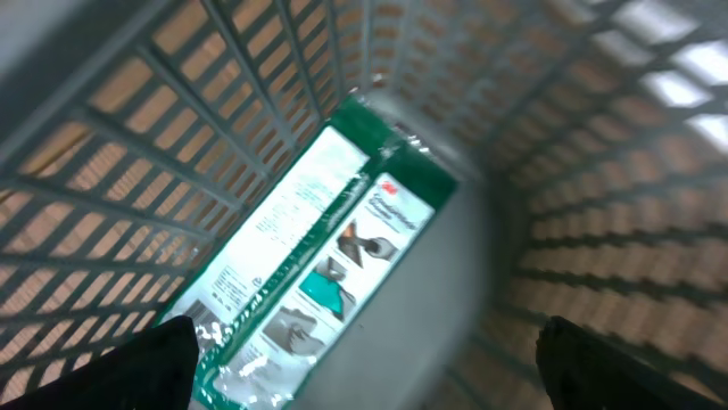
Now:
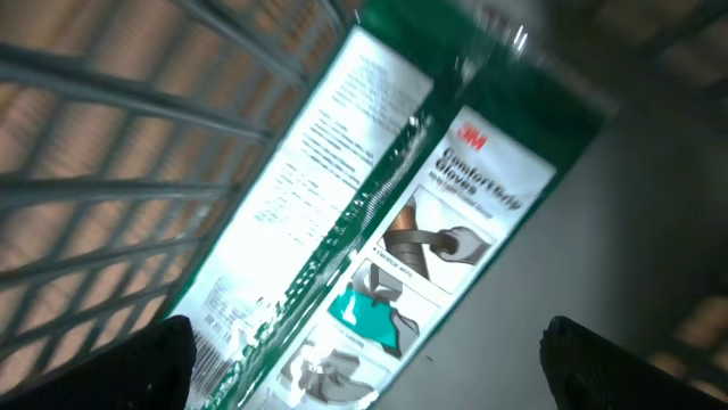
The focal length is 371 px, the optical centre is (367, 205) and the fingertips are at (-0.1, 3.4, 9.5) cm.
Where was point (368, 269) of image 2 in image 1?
[326, 260]
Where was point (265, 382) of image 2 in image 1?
[251, 338]
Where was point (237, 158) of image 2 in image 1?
[253, 186]
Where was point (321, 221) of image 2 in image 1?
[299, 230]
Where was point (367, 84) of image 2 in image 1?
[332, 155]
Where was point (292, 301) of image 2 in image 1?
[276, 281]
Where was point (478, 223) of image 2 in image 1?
[391, 236]
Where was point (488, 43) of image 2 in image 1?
[398, 140]
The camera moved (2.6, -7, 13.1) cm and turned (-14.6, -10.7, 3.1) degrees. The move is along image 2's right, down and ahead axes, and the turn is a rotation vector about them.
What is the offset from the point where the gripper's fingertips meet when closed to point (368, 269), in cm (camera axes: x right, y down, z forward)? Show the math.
Same point in image 1: (326, 260)
Lens distortion: small
Corrected for the turn = (326, 260) rotated by (14.6, 10.7, -3.1) degrees = (396, 165)
Shift in y = 165 - 269 = -104 px
Pixels from centre = 165 - 205 = -40 px
Depth = (focal length · move down - pixels from centre · move ahead) / shift = (371 · (-7) - (-40) · 13.1) / (-104) = (-2597 - (-524)) / (-104) = -2073 / (-104) = 19.9 cm
Right of the camera = (x - centre x) · depth / focal length = (368 - 367) · 19.9 / 371 = 0.1 cm
Down from the camera = (y - centre y) · depth / focal length = (269 - 205) · 19.9 / 371 = 3.4 cm
Offset = (right, down, depth) - fingertips = (0.1, 3.4, 19.9) - (-0.1, 3.4, 9.5) = (0.2, 0.0, 10.4) cm
Between the fingers? no
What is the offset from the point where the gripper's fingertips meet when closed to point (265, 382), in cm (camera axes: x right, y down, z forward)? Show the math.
Same point in image 1: (251, 338)
Lens distortion: small
Corrected for the turn = (251, 338) rotated by (14.6, 10.7, -3.1) degrees = (332, 239)
Shift in y = 239 - 382 = -143 px
Pixels from centre = 239 - 205 = 34 px
Depth = (focal length · move down - pixels from centre · move ahead) / shift = (371 · (-7) - 34 · 13.1) / (-143) = (-2597 - 445.4) / (-143) = -3042.4 / (-143) = 21.3 cm
Right of the camera = (x - centre x) · depth / focal length = (265 - 367) · 21.3 / 371 = -5.9 cm
Down from the camera = (y - centre y) · depth / focal length = (382 - 205) · 21.3 / 371 = 10.2 cm
Offset = (right, down, depth) - fingertips = (-5.9, 10.2, 21.3) - (-0.1, 3.4, 9.5) = (-5.8, 6.8, 11.8) cm
Between the fingers? no
